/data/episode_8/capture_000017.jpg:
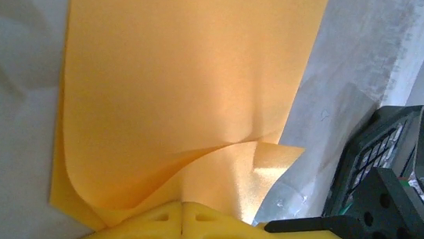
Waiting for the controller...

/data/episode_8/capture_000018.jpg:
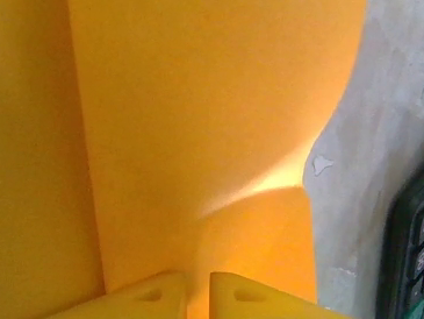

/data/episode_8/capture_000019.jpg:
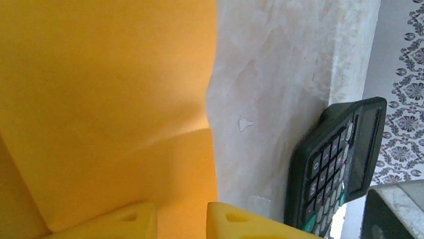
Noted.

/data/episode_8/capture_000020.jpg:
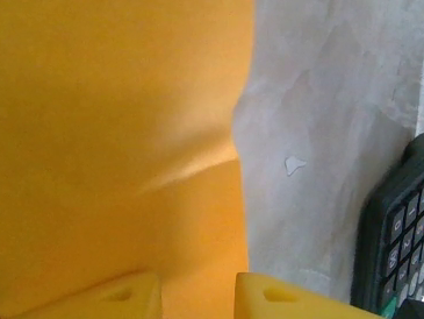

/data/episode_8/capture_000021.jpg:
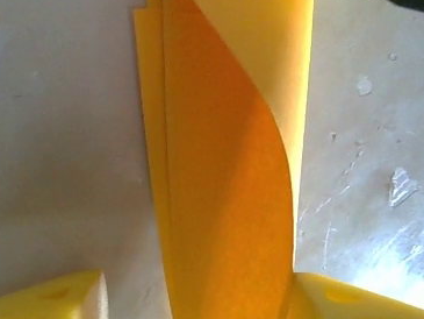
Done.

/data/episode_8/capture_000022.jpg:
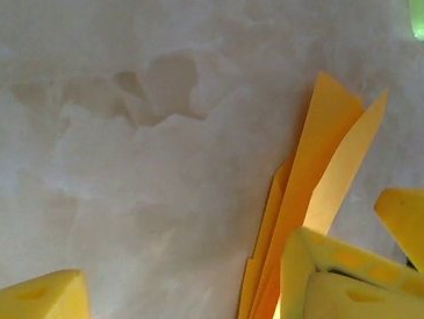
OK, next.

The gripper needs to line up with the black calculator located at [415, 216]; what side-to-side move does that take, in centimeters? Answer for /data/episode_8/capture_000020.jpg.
About 12.0 cm right.
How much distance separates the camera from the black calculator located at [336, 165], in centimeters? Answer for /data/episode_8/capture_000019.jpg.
Roughly 26.4 cm from the viewpoint.
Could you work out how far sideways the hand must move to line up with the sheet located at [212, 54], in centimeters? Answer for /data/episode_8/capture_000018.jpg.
About 0.3 cm right, I think.
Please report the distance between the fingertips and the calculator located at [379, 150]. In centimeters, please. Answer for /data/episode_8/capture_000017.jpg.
The calculator located at [379, 150] is 25.2 cm away.
